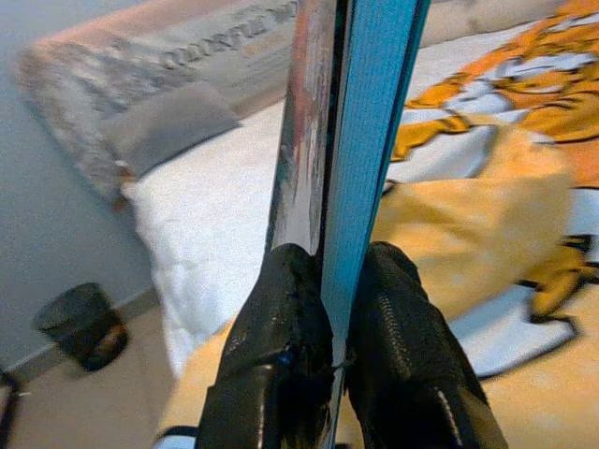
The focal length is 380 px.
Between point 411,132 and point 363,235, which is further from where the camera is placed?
point 411,132

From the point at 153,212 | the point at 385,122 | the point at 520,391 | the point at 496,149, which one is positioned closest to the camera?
the point at 385,122

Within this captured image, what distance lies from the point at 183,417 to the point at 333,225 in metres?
0.254

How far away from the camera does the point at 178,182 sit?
871 mm

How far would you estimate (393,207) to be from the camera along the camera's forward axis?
268 millimetres

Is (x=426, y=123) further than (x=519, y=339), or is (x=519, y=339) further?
(x=426, y=123)

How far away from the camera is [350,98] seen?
61 millimetres

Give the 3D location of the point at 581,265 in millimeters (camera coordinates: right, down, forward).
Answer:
(186, 29, 255)

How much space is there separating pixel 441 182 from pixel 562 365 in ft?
0.428

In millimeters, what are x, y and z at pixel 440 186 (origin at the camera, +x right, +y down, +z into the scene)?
(98, -24, 271)

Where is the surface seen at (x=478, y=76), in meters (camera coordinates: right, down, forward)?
(0.347, -0.283, 0.751)

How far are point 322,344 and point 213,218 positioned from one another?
58.7 cm

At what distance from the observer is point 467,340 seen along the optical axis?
23.9cm

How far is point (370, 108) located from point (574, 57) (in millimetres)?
774

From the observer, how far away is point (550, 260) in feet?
0.866

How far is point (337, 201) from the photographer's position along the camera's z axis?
6.6cm

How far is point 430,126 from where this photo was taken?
416mm

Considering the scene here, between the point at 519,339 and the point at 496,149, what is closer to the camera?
the point at 519,339

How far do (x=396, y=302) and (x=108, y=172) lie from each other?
4.499ft

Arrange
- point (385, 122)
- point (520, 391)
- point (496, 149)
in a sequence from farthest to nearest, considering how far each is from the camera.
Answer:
point (496, 149) > point (520, 391) > point (385, 122)

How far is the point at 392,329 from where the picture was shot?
64 millimetres

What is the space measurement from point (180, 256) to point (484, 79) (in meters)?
0.622

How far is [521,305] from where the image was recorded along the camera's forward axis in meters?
0.246
